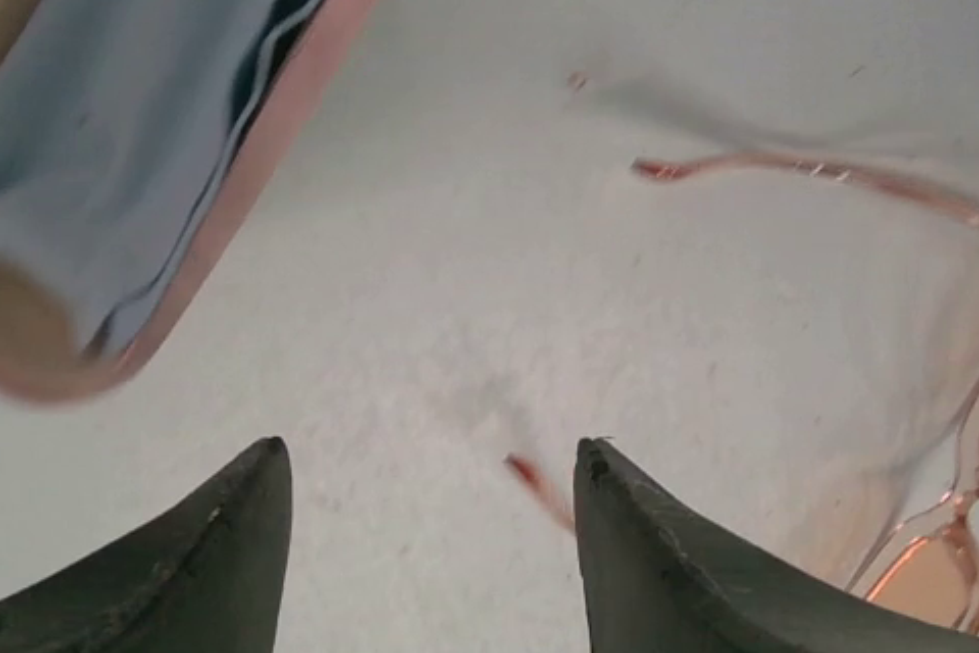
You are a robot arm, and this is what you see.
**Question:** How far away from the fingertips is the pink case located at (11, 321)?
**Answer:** 81 millimeters

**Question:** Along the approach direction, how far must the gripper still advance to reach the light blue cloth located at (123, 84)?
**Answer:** 61 millimeters

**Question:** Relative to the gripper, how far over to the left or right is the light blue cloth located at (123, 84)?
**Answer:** left by 58 millimeters

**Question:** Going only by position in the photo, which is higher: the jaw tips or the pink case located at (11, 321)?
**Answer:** the pink case located at (11, 321)

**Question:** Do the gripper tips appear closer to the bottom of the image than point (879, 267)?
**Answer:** yes

